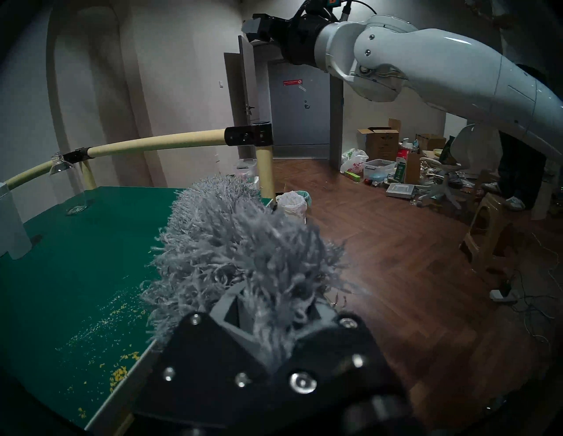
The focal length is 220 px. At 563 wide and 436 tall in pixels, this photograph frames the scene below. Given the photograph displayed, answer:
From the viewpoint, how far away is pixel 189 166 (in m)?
2.172

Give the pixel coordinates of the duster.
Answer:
(238, 243)

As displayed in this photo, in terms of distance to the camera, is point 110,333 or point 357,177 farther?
point 357,177

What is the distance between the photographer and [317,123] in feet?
16.476

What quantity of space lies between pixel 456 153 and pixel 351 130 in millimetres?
1813

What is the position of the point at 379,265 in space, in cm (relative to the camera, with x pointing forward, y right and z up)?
(129.9, 64.9, -30.5)

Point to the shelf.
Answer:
(61, 258)

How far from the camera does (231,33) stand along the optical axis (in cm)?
303.6

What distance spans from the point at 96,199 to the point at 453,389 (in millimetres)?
1341

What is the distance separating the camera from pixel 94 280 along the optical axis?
209mm

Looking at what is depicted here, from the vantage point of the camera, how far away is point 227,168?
3244 millimetres

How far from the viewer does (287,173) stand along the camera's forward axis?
3285 mm

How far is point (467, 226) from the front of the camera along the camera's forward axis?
5.127 feet

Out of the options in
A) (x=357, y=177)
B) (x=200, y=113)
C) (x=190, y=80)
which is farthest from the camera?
(x=357, y=177)

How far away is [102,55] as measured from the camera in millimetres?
1280

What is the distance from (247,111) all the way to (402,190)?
249.1 cm

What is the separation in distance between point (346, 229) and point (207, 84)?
8.406 ft

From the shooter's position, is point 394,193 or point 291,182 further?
point 291,182

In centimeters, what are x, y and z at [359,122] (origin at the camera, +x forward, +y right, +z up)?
(322.6, 129.6, 147.9)
